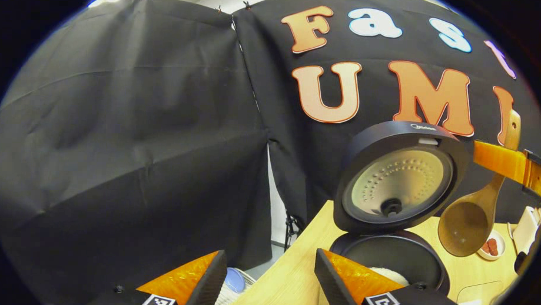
Tell me the distance between the camera and the surface at <215, 215>.
A) 760 mm B) 376 mm C) 186 mm
A)
Looking from the camera, how much further away is the surface at <334, 145> than the surface at <351, 200>?
A) 143 mm B) 553 mm C) 281 mm
B)
Does the gap between the lens and the surface at <121, 125> exceed 1100 mm?
A) No B) Yes
A)
